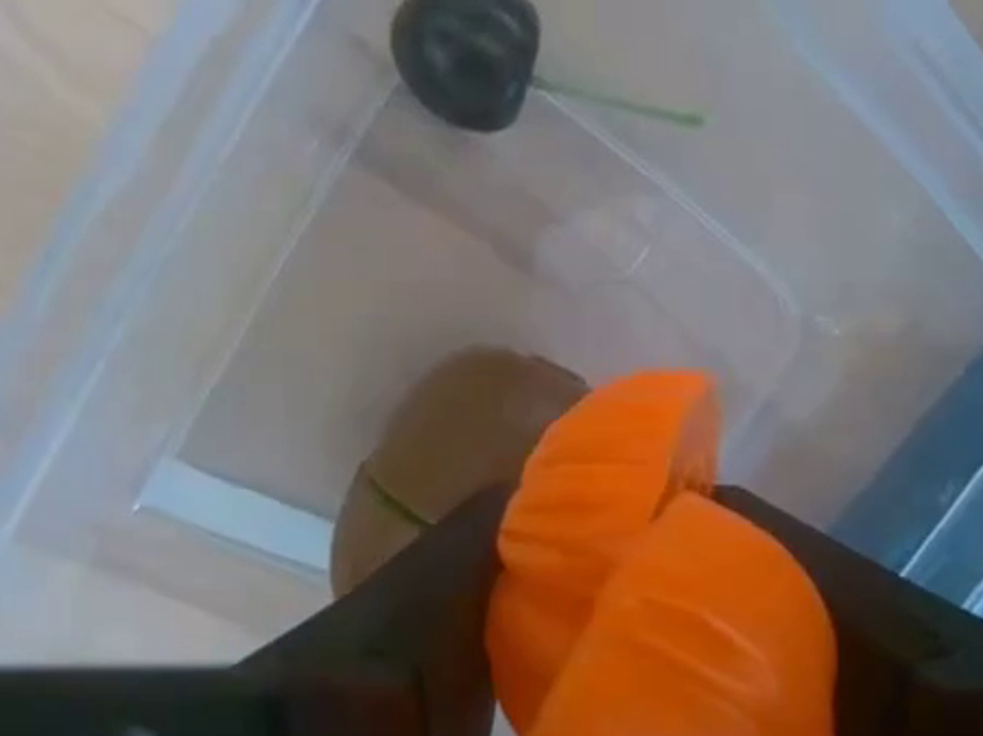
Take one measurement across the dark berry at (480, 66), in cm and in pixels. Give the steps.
True size ≈ 2.7 cm
Endpoints: (396, 66), (534, 66)
Size in pixels = 534 − 396 = 138 px
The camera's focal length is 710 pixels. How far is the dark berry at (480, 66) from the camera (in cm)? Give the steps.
Distance from the camera = focal length × true size / size in pixels = 710 × 2.7 / 138 = 13.9 cm
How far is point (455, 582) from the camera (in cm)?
7.1
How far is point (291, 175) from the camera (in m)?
0.134
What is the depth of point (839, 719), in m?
0.065
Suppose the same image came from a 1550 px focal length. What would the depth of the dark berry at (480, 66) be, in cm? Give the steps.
Distance from the camera = focal length × true size / size in pixels = 1550 × 2.7 / 138 = 30.3 cm
